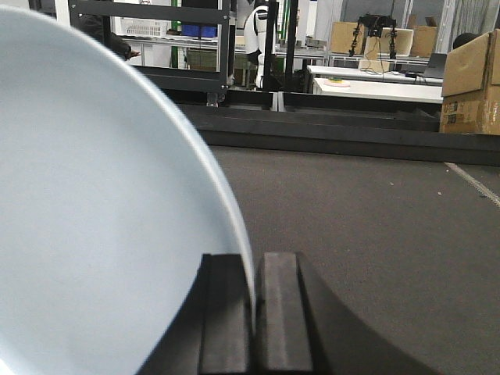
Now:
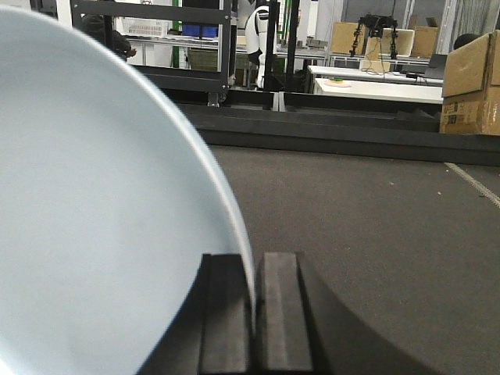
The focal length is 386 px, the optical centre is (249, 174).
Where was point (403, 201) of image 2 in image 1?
[403, 202]
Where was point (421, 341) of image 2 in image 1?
[422, 345]
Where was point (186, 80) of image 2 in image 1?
[185, 81]
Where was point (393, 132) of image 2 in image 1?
[393, 132]
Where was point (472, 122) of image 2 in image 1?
[472, 121]
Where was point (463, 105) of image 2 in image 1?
[463, 104]
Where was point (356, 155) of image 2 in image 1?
[356, 155]
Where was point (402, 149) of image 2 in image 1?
[402, 149]
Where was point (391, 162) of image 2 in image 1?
[390, 163]
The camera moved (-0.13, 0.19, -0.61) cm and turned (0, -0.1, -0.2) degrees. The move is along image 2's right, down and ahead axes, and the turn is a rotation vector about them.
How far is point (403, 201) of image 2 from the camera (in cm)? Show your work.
In image 1: (403, 202)
Lens distortion: small
Corrected for the turn = (403, 202) rotated by (0, 0.1, 0.2) degrees = (404, 203)
Parallax in y = 203 − 201 = 2 px, too small to triangulate
Depth ≈ 78.8 cm
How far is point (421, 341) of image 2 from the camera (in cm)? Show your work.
In image 1: (422, 345)
Lens distortion: small
Corrected for the turn = (422, 345) rotated by (0, 0.1, 0.2) degrees = (422, 346)
Parallax in y = 346 − 341 = 5 px, too small to triangulate
Depth ≈ 44.0 cm
